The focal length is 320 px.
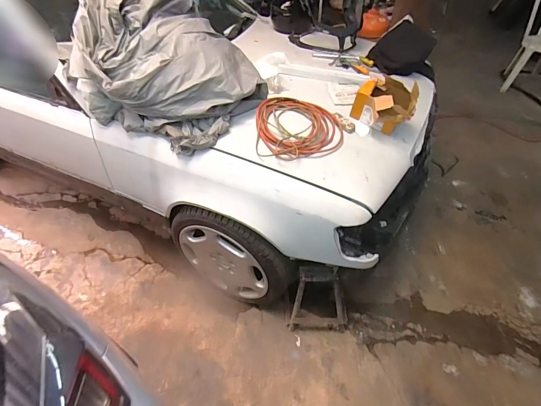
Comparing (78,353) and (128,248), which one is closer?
(78,353)

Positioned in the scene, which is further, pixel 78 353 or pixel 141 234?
pixel 141 234

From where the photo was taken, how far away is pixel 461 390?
1.423m

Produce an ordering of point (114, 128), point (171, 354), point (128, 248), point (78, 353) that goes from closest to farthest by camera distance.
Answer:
1. point (78, 353)
2. point (114, 128)
3. point (171, 354)
4. point (128, 248)

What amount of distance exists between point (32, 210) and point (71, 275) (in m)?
0.779

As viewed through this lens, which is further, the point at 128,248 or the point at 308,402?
the point at 128,248

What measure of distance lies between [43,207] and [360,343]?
7.587 feet

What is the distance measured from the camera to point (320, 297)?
5.471ft

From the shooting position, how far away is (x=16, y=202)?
229.0 cm

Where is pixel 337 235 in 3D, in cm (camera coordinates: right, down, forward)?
(24.9, 12.0, 119.2)

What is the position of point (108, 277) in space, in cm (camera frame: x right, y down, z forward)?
(-95.6, 43.9, 184.3)

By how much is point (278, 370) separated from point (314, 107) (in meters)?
1.197

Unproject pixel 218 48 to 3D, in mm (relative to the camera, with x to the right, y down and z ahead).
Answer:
(-202, -598, 1250)

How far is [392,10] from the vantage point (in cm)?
224.7

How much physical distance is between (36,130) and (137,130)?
2.287 feet

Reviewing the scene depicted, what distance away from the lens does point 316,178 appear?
3.900ft

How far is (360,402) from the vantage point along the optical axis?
4.516ft

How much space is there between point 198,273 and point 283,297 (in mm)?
486

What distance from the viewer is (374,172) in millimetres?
1214

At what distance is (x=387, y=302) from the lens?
1.791 m

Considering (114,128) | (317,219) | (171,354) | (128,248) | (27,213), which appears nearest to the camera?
(317,219)

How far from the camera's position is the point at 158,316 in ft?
5.425

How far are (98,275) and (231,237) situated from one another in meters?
1.030
